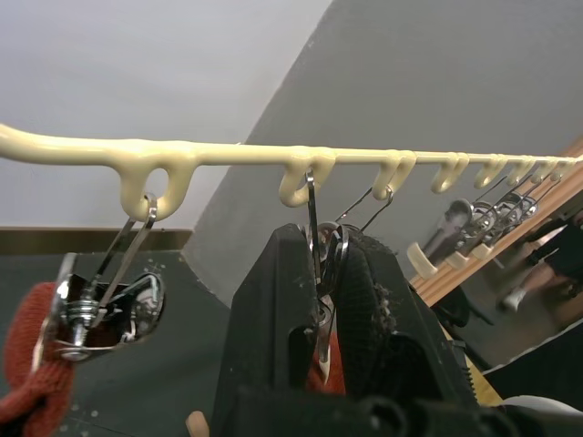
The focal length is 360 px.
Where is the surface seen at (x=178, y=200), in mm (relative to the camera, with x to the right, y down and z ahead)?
(-36, -5, 114)

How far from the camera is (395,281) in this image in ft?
0.246

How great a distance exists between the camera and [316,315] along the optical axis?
65 millimetres

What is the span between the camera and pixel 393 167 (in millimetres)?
151

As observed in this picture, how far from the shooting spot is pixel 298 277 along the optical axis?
0.236 feet

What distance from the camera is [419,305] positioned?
7.7 centimetres

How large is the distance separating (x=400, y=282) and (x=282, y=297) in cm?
2.6

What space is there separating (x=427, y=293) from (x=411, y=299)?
1.851 feet

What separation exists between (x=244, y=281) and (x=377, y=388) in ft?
0.114

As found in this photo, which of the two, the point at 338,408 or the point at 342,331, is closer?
the point at 338,408

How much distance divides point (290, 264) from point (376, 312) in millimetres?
20

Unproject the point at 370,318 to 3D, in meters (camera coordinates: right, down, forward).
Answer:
(0.015, 0.020, 0.069)

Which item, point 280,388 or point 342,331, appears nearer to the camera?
point 280,388

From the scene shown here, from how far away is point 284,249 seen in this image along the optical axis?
0.079 m

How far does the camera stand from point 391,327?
0.213 ft

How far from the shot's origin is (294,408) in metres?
0.050
